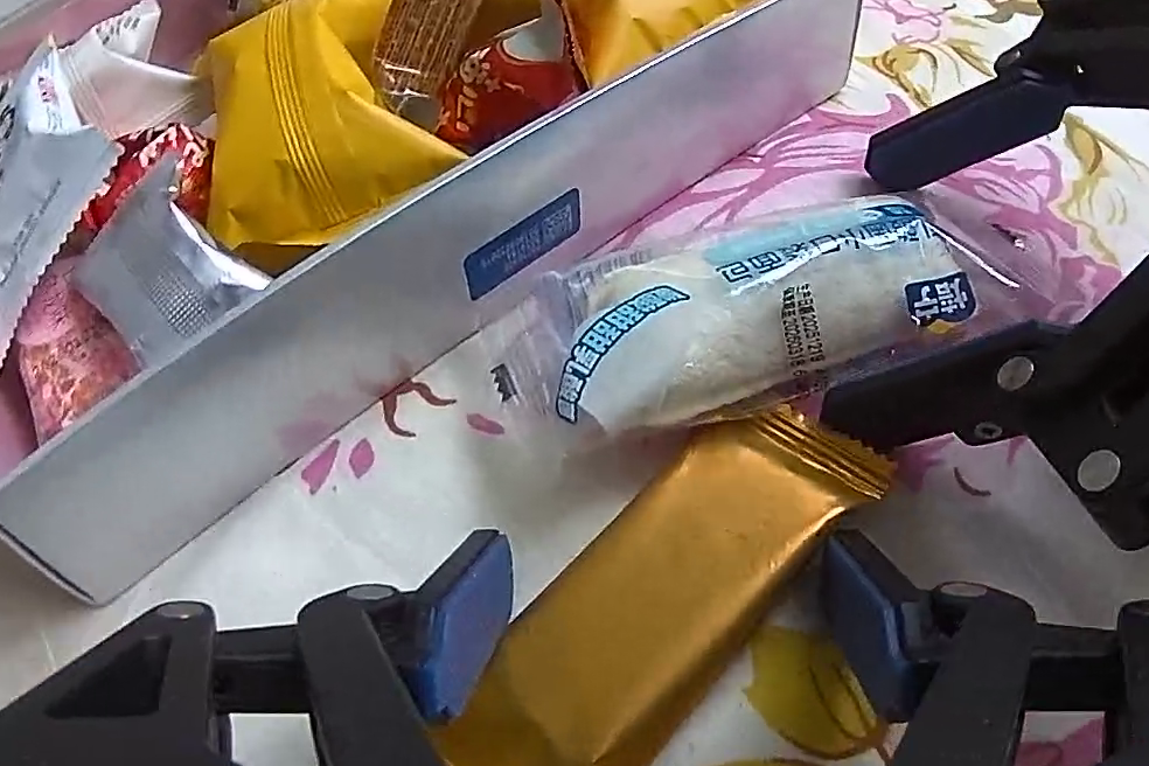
Prompt: Distance from the white packet at pixel x=746, y=317 to the bread packet at pixel x=157, y=274? (Unit: centimeters)
Response: 11.7

Prompt: Looking at the white packet at pixel x=746, y=317, how wide is it? (Unit: centimeters)
Response: 3.6

